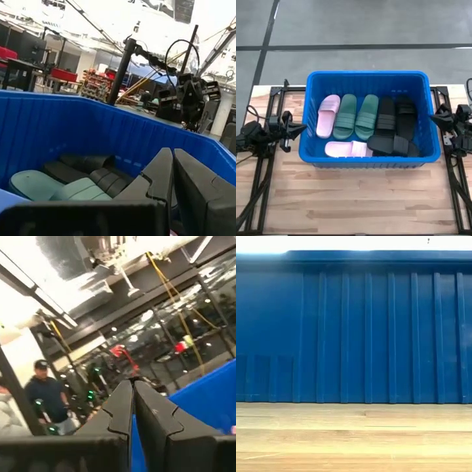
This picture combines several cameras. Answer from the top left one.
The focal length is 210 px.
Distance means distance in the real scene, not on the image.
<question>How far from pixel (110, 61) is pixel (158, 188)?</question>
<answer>roughly 515.2 cm</answer>
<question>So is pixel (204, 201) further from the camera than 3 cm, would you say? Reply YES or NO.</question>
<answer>YES</answer>
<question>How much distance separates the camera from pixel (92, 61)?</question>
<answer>roughly 512.8 cm</answer>
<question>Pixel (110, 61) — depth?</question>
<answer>roughly 504.0 cm</answer>
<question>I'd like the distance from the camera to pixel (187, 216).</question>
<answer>roughly 7.6 cm</answer>
